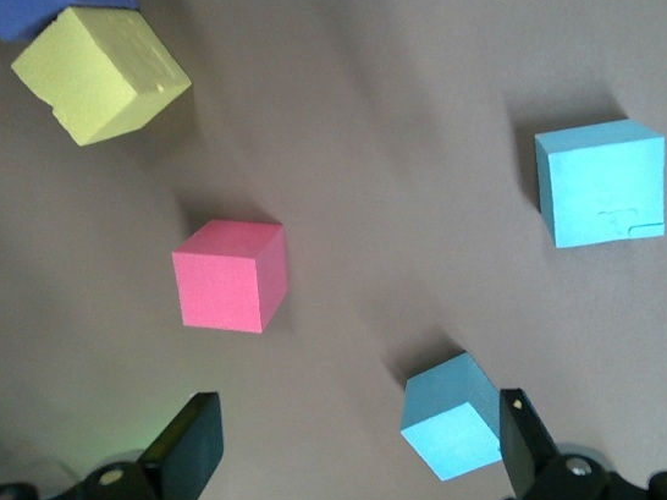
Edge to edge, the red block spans 8 cm.
